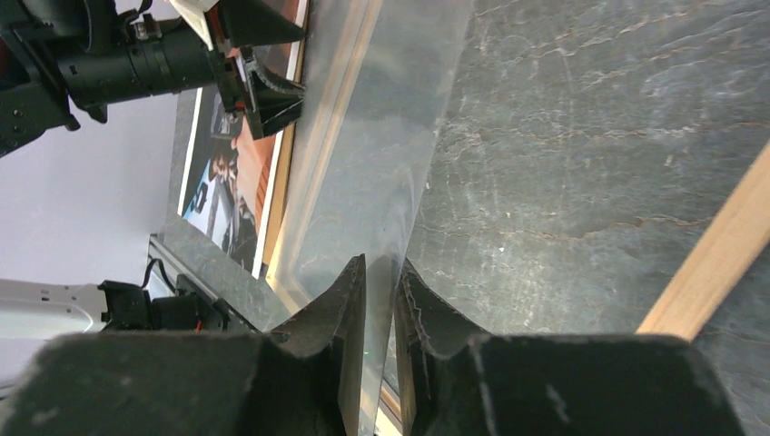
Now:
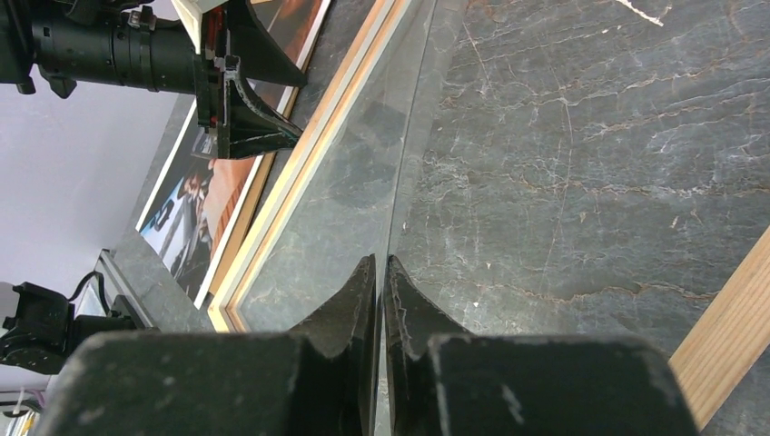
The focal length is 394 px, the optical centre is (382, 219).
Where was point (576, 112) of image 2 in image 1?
[573, 61]
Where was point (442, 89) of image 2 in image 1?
[443, 48]
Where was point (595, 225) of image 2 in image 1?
[599, 170]
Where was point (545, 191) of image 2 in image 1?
[551, 142]
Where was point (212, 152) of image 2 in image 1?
[232, 131]
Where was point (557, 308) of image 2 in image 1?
[572, 245]
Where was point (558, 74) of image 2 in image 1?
[554, 23]
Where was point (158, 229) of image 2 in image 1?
[199, 211]
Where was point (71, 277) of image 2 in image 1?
[130, 263]
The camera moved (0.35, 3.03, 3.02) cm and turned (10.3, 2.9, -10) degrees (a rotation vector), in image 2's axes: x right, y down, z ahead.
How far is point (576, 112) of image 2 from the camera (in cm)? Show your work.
Same point in image 1: (573, 61)
Lens distortion: small
Corrected for the turn = (573, 61) rotated by (-10.3, -2.9, 10) degrees = (558, 172)
Parallax in y = 172 - 112 = 60 px
Pixels from centre = 172 - 219 = -47 px
Depth = (focal length × move down - pixels from centre × move ahead) / parallax = (394 × 3.03 - (-47) × 3.02) / 60 = (1193.82 - (-141.94)) / 60 = 1335.76 / 60 = 22.3 cm
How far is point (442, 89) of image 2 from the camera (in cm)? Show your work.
Same point in image 1: (443, 48)
Lens distortion: small
Corrected for the turn = (443, 48) rotated by (-10.3, -2.9, 10) degrees = (441, 138)
Parallax in y = 138 - 89 = 49 px
Pixels from centre = 138 - 219 = -81 px
Depth = (focal length × move down - pixels from centre × move ahead) / parallax = (394 × 3.03 - (-81) × 3.02) / 49 = (1193.82 - (-244.62)) / 49 = 1438.44 / 49 = 29.4 cm
